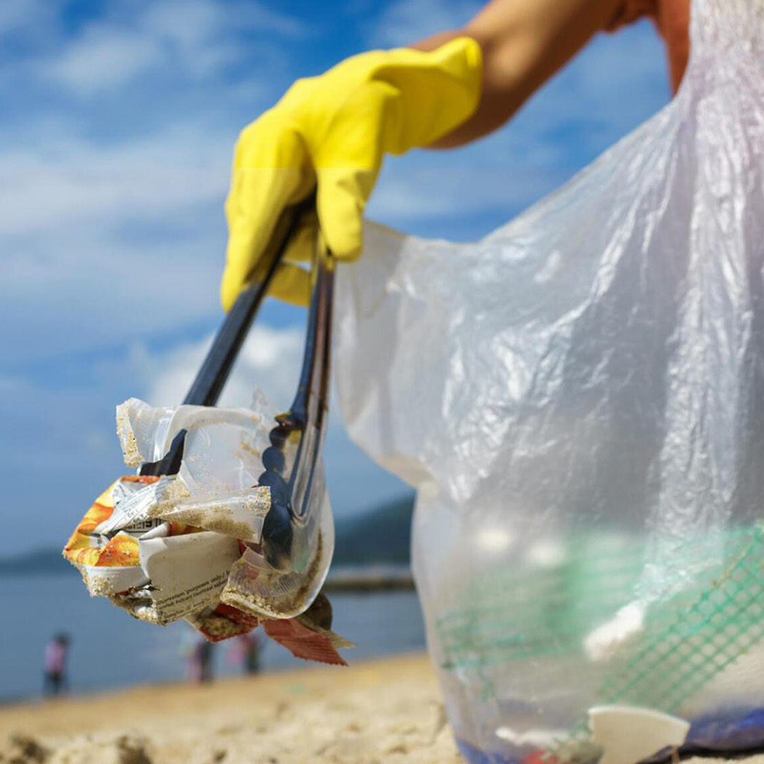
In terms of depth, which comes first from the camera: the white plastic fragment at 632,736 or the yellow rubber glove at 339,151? white plastic fragment
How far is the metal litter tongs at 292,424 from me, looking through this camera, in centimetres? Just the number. 61.8
